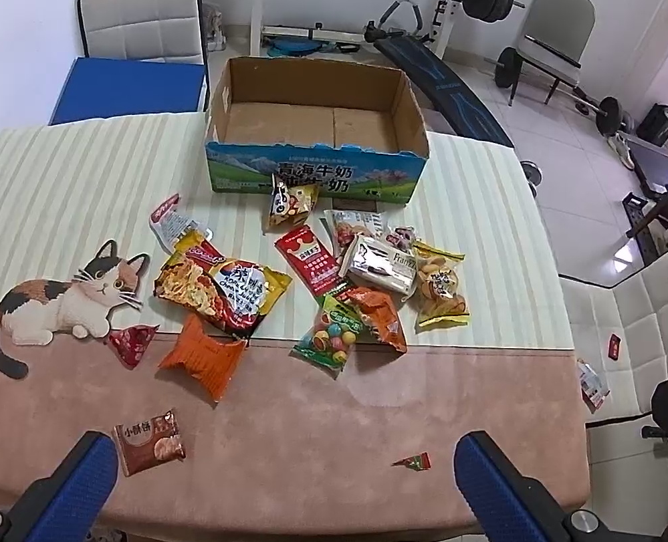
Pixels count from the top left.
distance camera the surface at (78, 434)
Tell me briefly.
Maybe 411 millimetres.

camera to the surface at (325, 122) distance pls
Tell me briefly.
734 millimetres from the camera.

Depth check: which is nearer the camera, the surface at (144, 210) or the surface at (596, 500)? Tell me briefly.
Closer: the surface at (144, 210)

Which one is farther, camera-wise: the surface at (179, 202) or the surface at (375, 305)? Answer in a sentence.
The surface at (179, 202) is farther.

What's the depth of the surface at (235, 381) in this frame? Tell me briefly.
483 millimetres from the camera.

